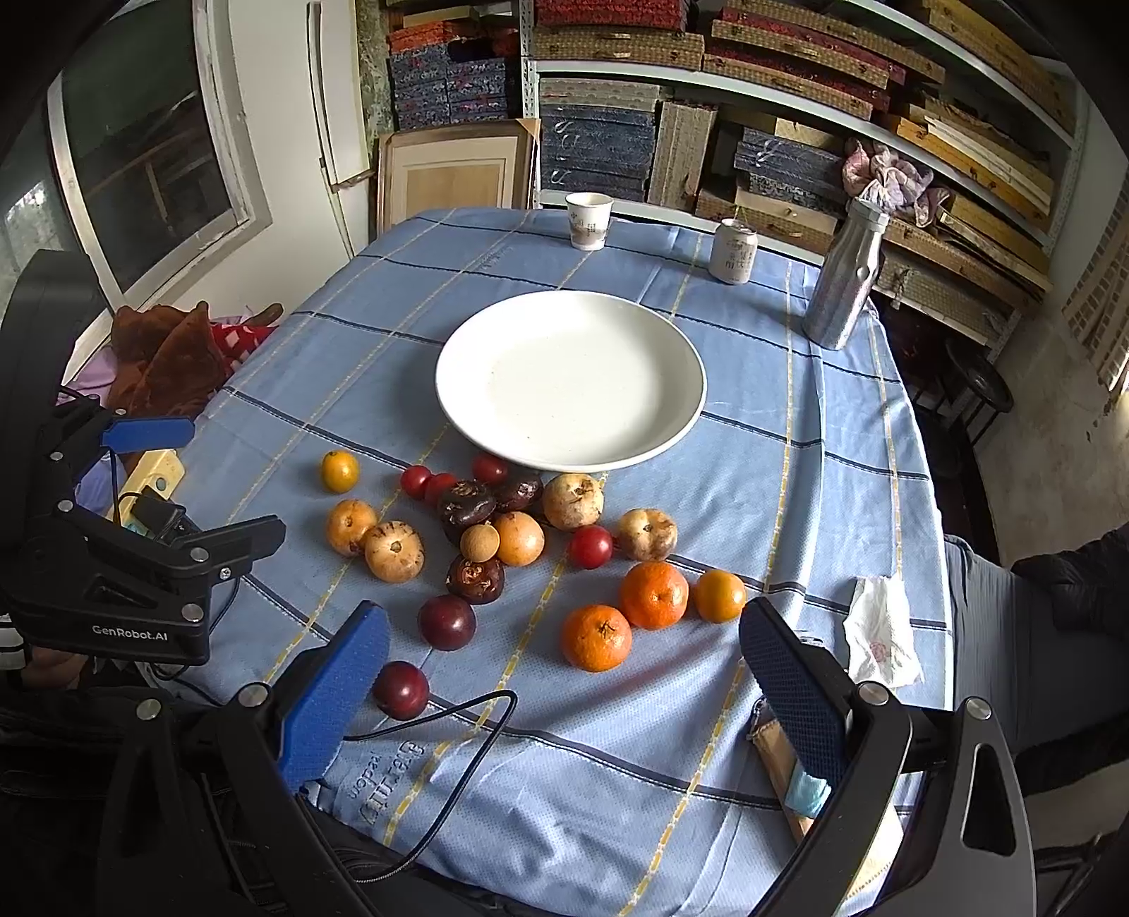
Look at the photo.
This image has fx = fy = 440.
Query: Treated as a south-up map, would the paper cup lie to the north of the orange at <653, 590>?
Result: no
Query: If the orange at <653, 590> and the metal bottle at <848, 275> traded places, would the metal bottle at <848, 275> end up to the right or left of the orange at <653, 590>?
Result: left
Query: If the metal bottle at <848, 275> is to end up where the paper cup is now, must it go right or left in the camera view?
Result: left
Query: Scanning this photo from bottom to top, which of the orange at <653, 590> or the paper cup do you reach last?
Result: the paper cup
